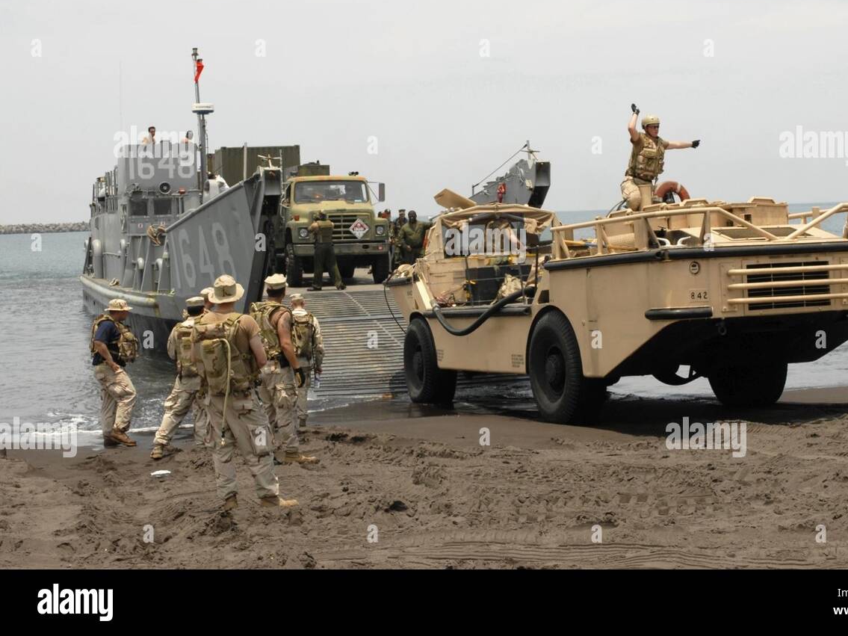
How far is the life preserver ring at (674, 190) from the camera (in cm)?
1328.1
